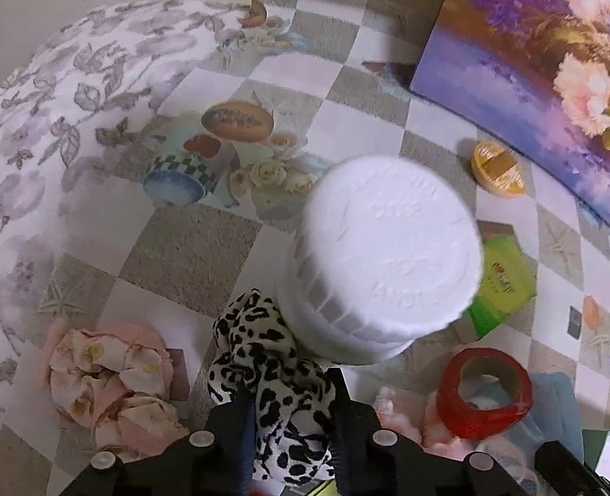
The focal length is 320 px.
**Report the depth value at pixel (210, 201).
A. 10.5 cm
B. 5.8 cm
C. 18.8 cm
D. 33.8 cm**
C.

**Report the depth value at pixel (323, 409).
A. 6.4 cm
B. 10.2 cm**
B.

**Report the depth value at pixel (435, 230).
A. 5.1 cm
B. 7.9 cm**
B.

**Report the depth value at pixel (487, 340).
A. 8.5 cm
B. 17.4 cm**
B.

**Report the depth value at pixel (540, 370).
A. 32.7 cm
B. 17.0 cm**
B.

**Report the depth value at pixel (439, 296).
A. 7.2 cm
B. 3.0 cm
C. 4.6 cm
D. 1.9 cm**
A.

